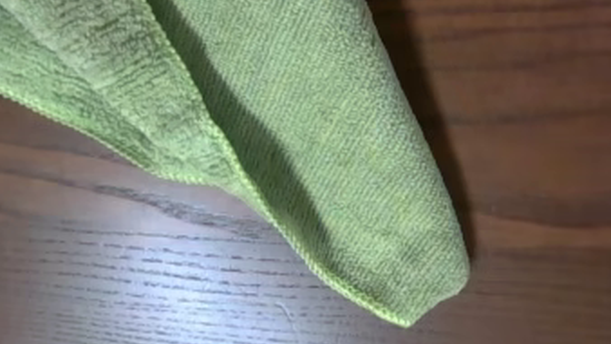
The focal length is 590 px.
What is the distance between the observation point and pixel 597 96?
205 millimetres

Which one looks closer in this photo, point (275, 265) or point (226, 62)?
point (226, 62)

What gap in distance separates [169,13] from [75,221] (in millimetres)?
109

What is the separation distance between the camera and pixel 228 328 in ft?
0.81

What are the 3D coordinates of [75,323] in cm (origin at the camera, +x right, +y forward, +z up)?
(-10.9, 26.0, -7.1)

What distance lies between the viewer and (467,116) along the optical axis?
0.21 meters

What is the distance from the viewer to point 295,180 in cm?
20.3

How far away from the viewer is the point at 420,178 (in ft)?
0.66

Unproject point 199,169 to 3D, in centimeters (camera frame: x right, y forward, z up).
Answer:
(-3.7, 20.0, 0.1)

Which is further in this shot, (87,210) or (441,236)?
(87,210)

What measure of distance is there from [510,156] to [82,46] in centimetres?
14.6

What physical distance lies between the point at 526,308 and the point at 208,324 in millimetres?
124

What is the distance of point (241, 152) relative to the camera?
0.20 metres

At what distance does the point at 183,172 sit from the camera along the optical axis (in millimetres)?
212

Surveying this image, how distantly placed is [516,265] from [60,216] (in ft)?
0.60

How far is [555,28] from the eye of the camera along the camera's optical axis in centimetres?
20.1

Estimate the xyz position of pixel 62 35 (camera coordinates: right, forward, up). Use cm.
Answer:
(-7.6, 17.7, 4.3)

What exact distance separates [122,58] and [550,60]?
0.443ft

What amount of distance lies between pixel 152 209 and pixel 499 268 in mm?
134

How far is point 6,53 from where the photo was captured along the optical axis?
0.20 meters

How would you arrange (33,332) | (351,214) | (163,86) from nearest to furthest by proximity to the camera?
(163,86) → (351,214) → (33,332)

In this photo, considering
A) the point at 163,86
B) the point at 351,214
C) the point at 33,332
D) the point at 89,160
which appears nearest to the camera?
the point at 163,86

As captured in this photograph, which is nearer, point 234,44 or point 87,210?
point 234,44
